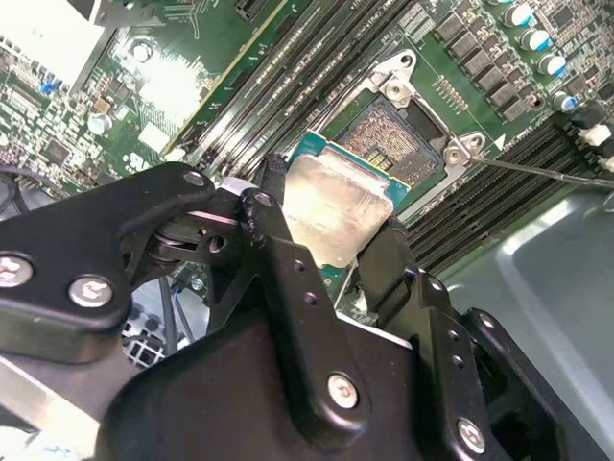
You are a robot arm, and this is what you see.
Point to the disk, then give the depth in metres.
I don't see the disk anywhere in the frame.
